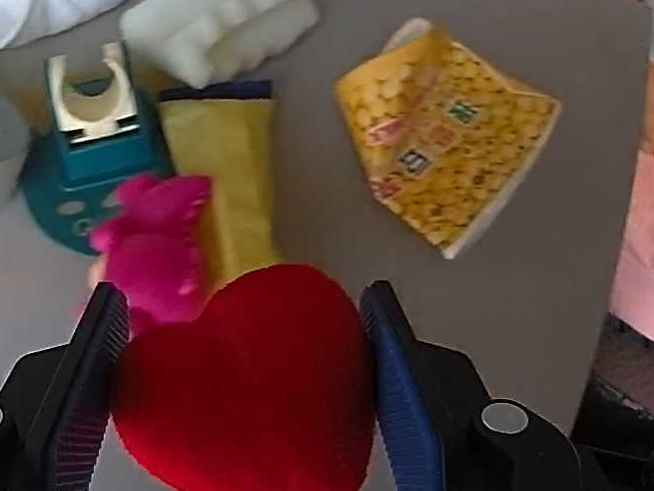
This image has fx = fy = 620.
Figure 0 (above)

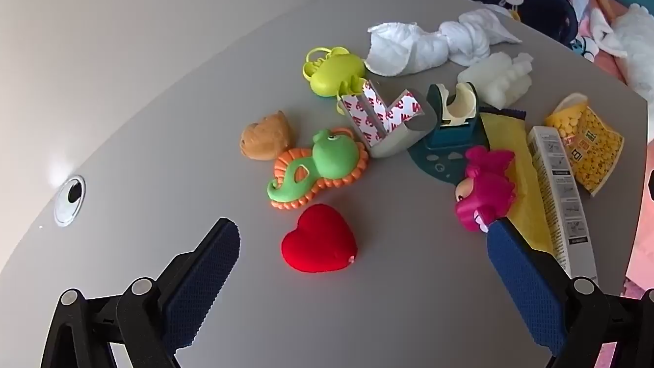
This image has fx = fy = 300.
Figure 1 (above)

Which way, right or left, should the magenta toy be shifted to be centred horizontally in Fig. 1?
Left

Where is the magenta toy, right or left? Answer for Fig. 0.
Left

